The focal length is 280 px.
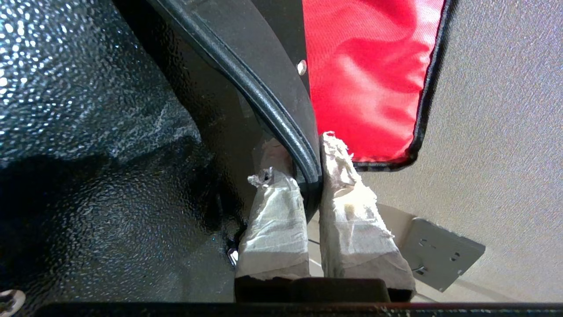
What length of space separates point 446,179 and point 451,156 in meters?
0.035

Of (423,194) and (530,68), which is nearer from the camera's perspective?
(530,68)

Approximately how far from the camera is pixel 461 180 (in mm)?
303

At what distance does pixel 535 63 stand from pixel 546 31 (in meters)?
0.022

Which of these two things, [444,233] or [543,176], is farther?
[444,233]

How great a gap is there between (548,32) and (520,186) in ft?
0.484

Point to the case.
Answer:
[87,132]

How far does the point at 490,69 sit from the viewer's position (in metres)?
0.220

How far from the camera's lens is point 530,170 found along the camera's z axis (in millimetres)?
255

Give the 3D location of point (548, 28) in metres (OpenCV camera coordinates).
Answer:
(0.176, -0.086, 0.187)

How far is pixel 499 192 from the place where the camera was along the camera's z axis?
0.287 m

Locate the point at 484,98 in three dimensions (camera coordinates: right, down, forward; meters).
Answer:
(0.169, -0.051, 0.236)

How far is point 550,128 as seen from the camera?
0.225 meters

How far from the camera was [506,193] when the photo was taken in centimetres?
28.5

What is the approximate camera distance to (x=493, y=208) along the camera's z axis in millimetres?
304

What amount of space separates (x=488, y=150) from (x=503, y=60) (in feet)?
0.293

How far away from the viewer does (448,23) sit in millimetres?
214
